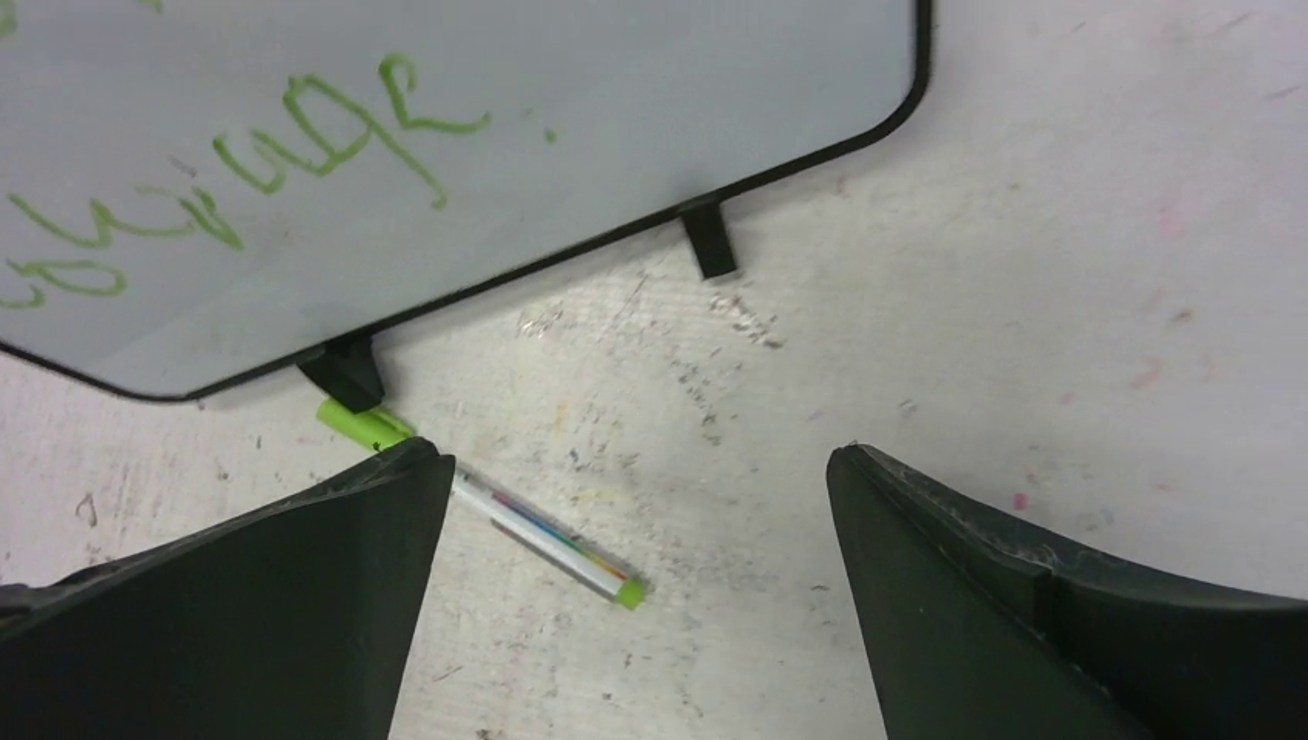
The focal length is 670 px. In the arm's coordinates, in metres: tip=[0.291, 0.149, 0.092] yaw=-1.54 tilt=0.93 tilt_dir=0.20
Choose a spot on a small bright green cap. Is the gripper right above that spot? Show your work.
Small bright green cap: pixel (628, 597)
Going straight down, the gripper lands at: (694, 430)
Error right in the picture: about -0.022 m
Error up in the picture: about -0.057 m
Picture right, in the arm's axes = (cos(yaw), sin(yaw)) = (cos(-1.54), sin(-1.54)) = (0.031, -1.000)
Picture up, in the arm's axes = (-sin(yaw), cos(yaw)) = (1.000, 0.031)
Move = error right * picture right + error up * picture up = -0.022 * (0.031, -1.000) + (-0.057) * (1.000, 0.031) = (-0.058, 0.020) m
Goal = tip + move = (0.291, 0.149) + (-0.058, 0.020) = (0.233, 0.169) m
Distance to move = sqrt((-0.058)^2 + 0.020^2) = 0.061 m
Lined up (within 0.02 m)? 0.061 >= 0.02, so no
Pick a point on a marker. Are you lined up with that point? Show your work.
Marker: pixel (369, 427)
Going straight down, the gripper lands at: (694, 430)
Error right in the picture: about -0.126 m
Error up in the picture: about 0.000 m
Picture right, in the arm's axes = (cos(yaw), sin(yaw)) = (cos(-1.54), sin(-1.54)) = (0.031, -1.000)
Picture up, in the arm's axes = (-sin(yaw), cos(yaw)) = (1.000, 0.031)
Move = error right * picture right + error up * picture up = -0.126 * (0.031, -1.000) + 0.000 * (1.000, 0.031) = (-0.004, 0.126) m
Goal = tip + move = (0.291, 0.149) + (-0.004, 0.126) = (0.287, 0.275) m
Distance to move = sqrt((-0.004)^2 + 0.126^2) = 0.126 m
Lined up (within 0.02 m)? 0.126 >= 0.02, so no
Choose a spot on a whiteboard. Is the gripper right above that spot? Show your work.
Whiteboard: pixel (292, 162)
Going straight down, the gripper lands at: (694, 430)
Error right in the picture: about -0.091 m
Error up in the picture: about 0.072 m
Picture right, in the arm's axes = (cos(yaw), sin(yaw)) = (cos(-1.54), sin(-1.54)) = (0.031, -1.000)
Picture up, in the arm's axes = (-sin(yaw), cos(yaw)) = (1.000, 0.031)
Move = error right * picture right + error up * picture up = -0.091 * (0.031, -1.000) + 0.072 * (1.000, 0.031) = (0.069, 0.093) m
Goal = tip + move = (0.291, 0.149) + (0.069, 0.093) = (0.360, 0.242) m
Distance to move = sqrt(0.069^2 + 0.093^2) = 0.116 m
Lined up (within 0.02 m)? 0.116 >= 0.02, so no
